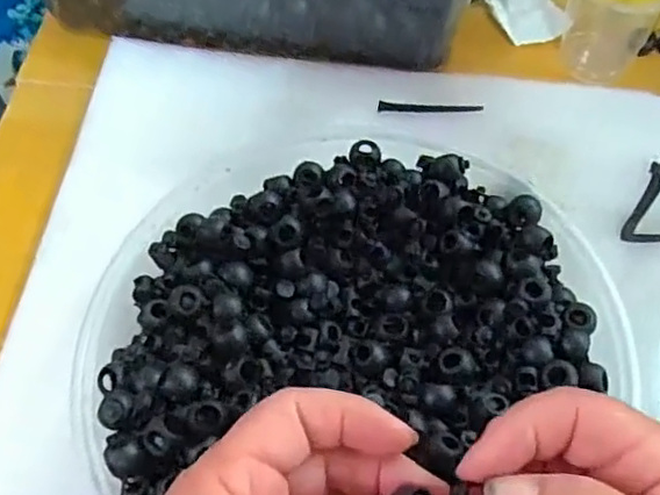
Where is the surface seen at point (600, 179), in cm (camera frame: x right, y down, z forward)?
(15.3, -3.9, 37.9)

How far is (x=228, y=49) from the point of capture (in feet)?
1.477

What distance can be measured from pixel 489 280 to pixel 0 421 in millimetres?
230

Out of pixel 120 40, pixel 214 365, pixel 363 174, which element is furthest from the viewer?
pixel 120 40

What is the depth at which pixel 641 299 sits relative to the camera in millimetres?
334

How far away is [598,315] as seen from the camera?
29.9 cm

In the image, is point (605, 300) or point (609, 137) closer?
point (605, 300)

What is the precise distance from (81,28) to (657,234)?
378 mm

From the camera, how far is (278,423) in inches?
8.21

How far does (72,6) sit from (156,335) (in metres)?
0.260

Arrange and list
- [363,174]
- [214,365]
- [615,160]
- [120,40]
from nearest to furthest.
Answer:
[214,365] → [363,174] → [615,160] → [120,40]

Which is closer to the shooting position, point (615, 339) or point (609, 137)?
point (615, 339)

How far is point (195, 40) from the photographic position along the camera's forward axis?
1.480ft

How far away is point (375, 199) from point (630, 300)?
5.42 inches

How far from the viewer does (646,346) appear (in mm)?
321

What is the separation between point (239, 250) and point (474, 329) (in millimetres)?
113

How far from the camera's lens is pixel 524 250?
310 millimetres

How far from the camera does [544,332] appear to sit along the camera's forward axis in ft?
0.944

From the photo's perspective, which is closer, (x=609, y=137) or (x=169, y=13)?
(x=609, y=137)

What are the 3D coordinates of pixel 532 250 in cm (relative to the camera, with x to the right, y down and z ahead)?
(9.3, 0.1, 30.9)

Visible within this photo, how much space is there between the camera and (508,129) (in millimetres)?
400

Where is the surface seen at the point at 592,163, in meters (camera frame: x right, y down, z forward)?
(0.151, -0.049, 0.385)

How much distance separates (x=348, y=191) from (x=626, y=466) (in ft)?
0.608
